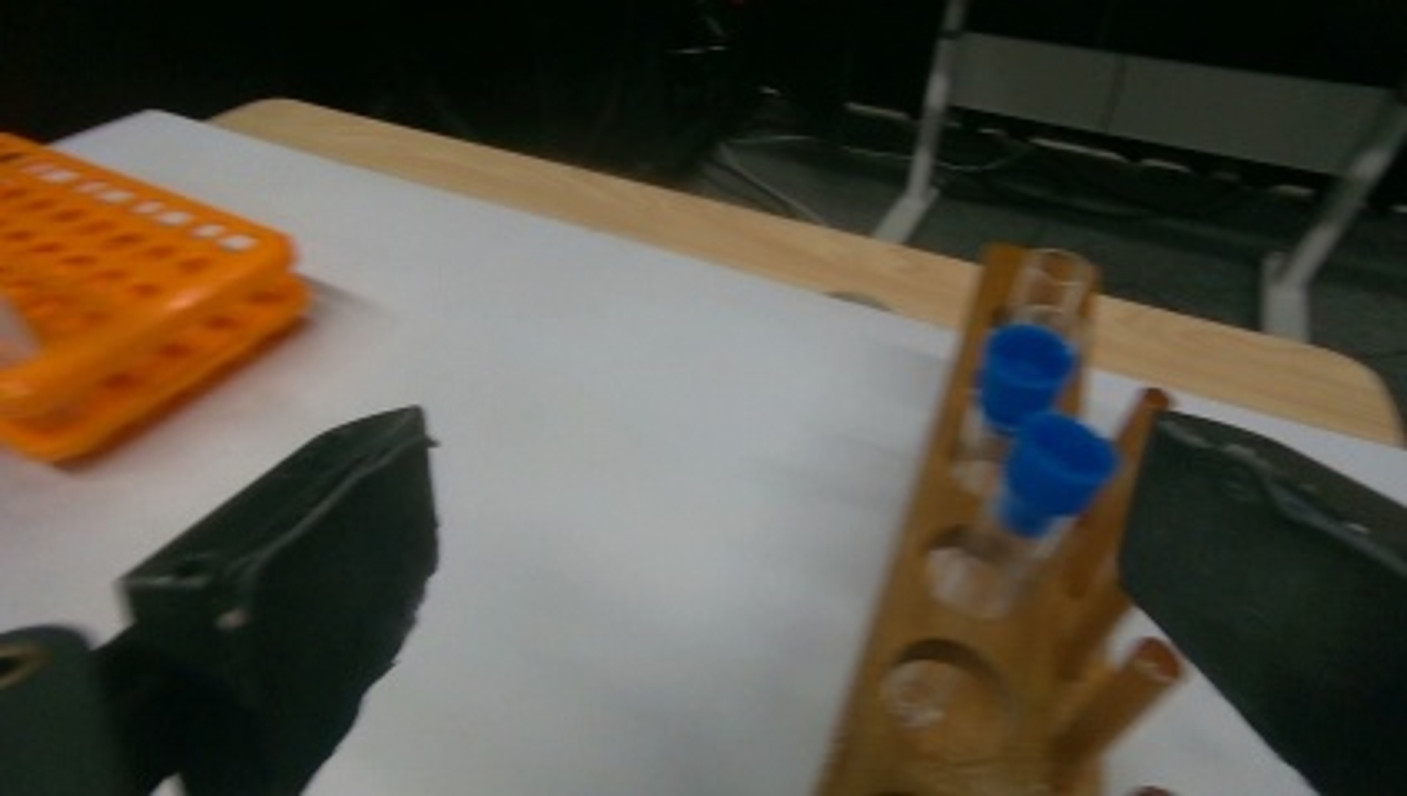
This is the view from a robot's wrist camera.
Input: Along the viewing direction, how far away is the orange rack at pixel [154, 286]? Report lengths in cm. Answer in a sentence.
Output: The orange rack at pixel [154, 286] is at a depth of 29.2 cm.
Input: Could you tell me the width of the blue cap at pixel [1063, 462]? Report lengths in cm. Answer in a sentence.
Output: A grasp on the blue cap at pixel [1063, 462] requires a jaw opening of about 1.4 cm.
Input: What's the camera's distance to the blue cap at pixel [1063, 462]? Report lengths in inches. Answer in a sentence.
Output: In this image, the depth of the blue cap at pixel [1063, 462] is roughly 5.0 in.
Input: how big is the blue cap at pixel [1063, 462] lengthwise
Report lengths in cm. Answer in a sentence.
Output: The estimate for the length of the blue cap at pixel [1063, 462] is 2.3 cm.
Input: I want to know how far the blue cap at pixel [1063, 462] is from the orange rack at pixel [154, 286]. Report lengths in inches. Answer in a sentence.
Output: The segment joining the blue cap at pixel [1063, 462] and the orange rack at pixel [154, 286] has a length of 13.2 in.
